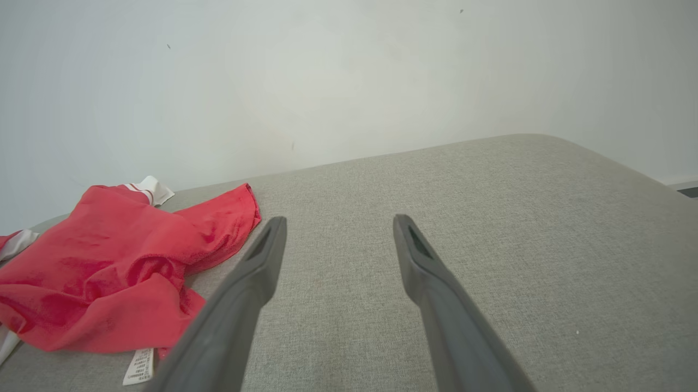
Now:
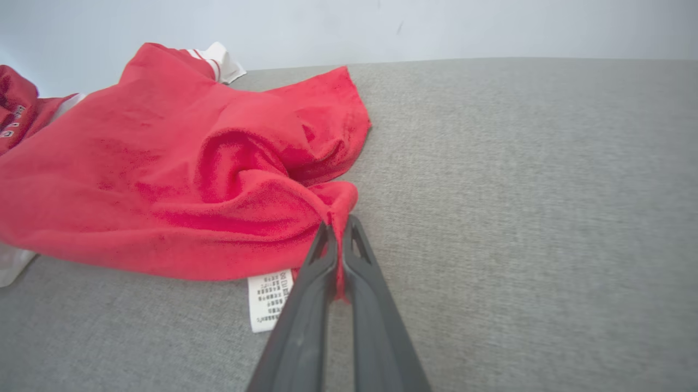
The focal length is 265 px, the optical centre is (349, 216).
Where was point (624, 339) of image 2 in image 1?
[376, 295]
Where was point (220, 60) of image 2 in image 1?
[152, 189]
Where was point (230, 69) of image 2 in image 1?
[161, 194]
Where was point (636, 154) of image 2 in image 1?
[399, 208]
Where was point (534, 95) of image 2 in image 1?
[357, 184]
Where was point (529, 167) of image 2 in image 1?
[345, 225]
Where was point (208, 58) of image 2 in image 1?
[142, 189]
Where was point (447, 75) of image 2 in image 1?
[313, 179]
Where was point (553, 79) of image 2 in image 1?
[370, 173]
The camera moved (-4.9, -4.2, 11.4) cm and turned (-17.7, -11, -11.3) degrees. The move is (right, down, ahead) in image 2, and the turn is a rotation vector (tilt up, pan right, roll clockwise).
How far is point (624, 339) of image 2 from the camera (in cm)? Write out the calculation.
Match in image 1: (376, 295)
Lens distortion: too large to triangulate
Estimated depth ≈ 9.4 cm
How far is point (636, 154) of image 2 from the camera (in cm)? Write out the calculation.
Match in image 1: (399, 208)
Lens distortion: too large to triangulate
Estimated depth ≈ 14.5 cm
